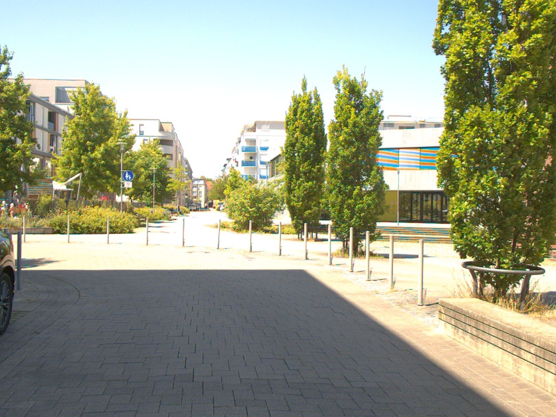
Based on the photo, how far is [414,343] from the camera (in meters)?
6.84

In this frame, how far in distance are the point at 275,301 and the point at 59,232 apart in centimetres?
2171

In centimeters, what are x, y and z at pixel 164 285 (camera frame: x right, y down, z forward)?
(-212, 137, 1105)

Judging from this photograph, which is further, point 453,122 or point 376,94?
point 376,94

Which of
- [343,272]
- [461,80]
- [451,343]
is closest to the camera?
[451,343]

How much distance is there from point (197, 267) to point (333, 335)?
26.1 feet

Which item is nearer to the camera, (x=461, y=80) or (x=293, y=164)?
(x=461, y=80)

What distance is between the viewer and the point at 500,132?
8.49 metres

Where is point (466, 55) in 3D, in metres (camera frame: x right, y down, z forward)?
(2.75, -2.13, 8.74)

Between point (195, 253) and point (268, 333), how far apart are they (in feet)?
38.0

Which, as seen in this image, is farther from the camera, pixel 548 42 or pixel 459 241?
pixel 459 241

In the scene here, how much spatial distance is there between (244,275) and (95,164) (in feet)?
93.9

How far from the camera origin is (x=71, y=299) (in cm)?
957

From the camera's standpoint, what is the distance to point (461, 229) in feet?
30.2

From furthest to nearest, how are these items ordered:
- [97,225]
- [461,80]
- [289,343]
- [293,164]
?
[97,225] → [293,164] → [461,80] → [289,343]

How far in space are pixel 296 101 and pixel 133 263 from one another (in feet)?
44.6

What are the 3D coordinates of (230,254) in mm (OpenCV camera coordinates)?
(-1464, 1350, 18051)

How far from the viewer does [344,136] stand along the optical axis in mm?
17433

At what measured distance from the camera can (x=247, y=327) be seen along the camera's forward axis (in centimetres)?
729

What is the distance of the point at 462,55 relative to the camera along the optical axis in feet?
28.7

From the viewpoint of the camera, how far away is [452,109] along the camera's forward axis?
30.4ft

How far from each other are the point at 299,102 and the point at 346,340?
20.7 metres

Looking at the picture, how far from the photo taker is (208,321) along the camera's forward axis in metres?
7.53
